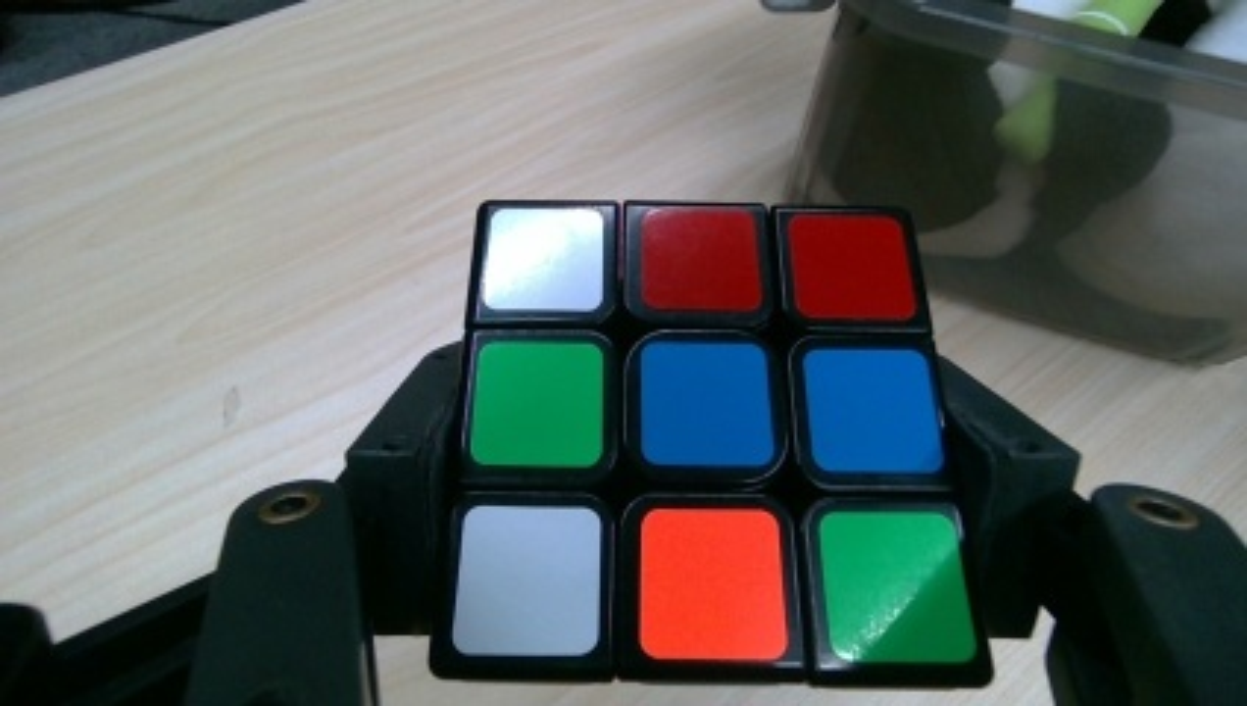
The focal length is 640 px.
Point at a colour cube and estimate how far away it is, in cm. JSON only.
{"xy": [704, 519], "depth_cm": 7.3}
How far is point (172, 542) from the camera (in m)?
0.22
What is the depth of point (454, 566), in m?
0.07
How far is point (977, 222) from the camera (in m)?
0.23
